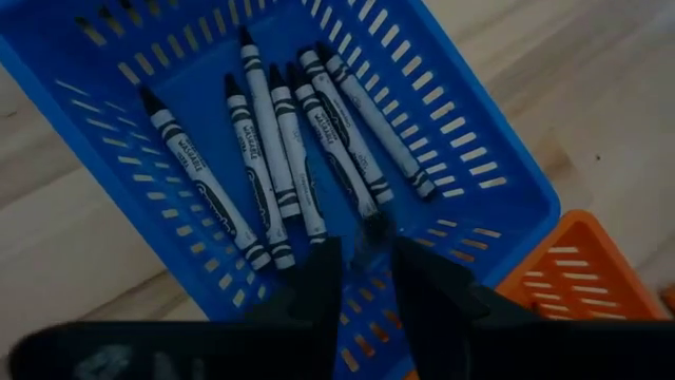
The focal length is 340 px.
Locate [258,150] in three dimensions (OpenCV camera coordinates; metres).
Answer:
(-0.035, -0.019, 0.149)

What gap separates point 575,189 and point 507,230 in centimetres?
10.1

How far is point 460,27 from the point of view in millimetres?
185

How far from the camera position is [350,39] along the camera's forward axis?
148 mm

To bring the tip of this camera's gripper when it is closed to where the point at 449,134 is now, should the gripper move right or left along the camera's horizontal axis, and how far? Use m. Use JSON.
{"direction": "right", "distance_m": 0.034}

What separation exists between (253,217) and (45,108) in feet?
0.268

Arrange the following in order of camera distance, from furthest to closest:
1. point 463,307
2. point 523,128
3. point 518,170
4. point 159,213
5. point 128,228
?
point 523,128
point 128,228
point 518,170
point 159,213
point 463,307

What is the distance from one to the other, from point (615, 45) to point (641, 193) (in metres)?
0.092

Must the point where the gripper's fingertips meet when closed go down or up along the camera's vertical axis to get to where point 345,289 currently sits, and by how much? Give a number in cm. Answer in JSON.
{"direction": "down", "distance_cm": 2.4}

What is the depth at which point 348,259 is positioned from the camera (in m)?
0.160

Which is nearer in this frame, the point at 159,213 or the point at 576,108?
the point at 159,213

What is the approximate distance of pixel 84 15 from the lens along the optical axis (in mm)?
105

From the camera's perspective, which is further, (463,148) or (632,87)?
(632,87)

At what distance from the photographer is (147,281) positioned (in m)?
0.143

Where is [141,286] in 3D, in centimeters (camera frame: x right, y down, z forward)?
(-8.3, 3.9, 14.3)

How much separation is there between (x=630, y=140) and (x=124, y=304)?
28.5 cm

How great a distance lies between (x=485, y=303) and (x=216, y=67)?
14.4 centimetres

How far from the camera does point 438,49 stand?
0.384 ft

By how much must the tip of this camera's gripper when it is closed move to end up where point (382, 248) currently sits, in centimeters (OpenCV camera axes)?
(0.9, 0.6, 4.4)

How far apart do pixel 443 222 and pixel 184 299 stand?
0.121 metres

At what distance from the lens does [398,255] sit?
9.6 centimetres

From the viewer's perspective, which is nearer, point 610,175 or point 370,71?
point 370,71

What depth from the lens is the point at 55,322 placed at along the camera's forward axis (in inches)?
5.30

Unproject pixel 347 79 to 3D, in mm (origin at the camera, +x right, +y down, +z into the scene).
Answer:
(4, -52, 157)

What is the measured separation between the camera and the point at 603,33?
20.7cm

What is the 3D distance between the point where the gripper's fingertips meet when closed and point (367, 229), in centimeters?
4.5

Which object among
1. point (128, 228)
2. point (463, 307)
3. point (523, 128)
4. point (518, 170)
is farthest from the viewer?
point (523, 128)
